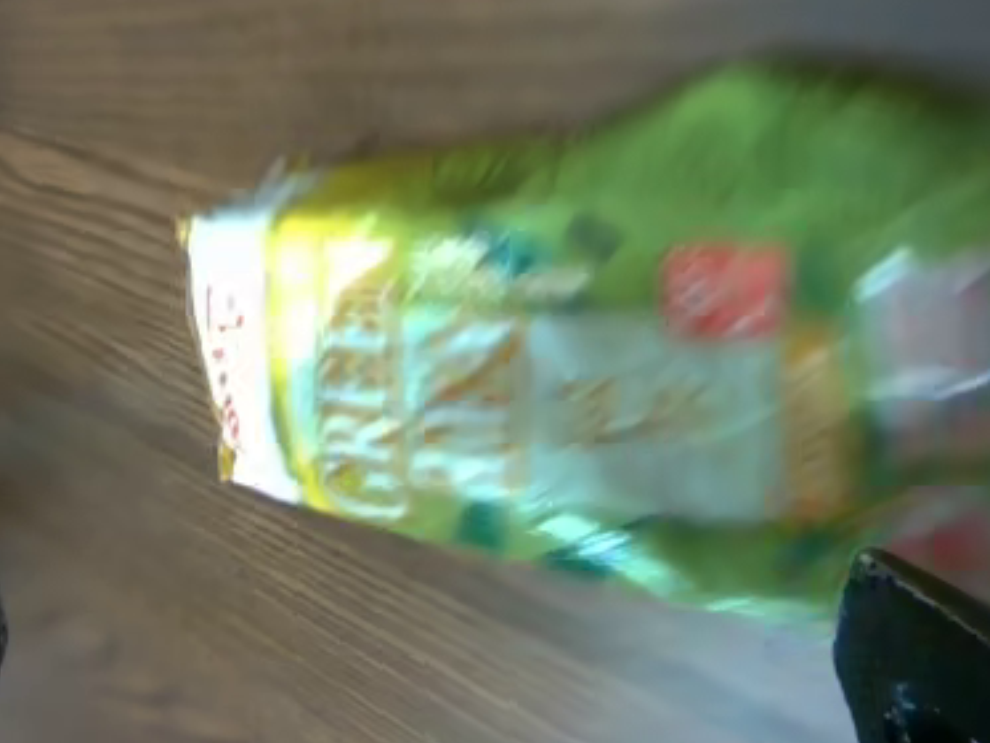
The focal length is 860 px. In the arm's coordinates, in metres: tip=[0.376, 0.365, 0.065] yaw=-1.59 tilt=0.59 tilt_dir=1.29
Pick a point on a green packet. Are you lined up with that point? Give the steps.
Green packet: pixel (670, 351)
Going straight down, the gripper lands at: (598, 422)
Error right in the image ~ 0.010 m
Error up in the image ~ 0.013 m
Image right, in the arm's axes = (cos(yaw), sin(yaw)) = (cos(-1.59), sin(-1.59)) = (-0.019, -1.000)
Image up, in the arm's axes = (-sin(yaw), cos(yaw)) = (1.000, -0.019)
Move = error right * image right + error up * image up = 0.010 * (-0.019, -1.000) + 0.013 * (1.000, -0.019) = (0.013, -0.010) m
Target = tip + move = (0.376, 0.365) + (0.013, -0.010) = (0.389, 0.355) m
Distance to move = sqrt(0.013**2 + (-0.010)**2) = 0.016 m
Lined up (within 0.02 m)? 0.016 < 0.02, so yes
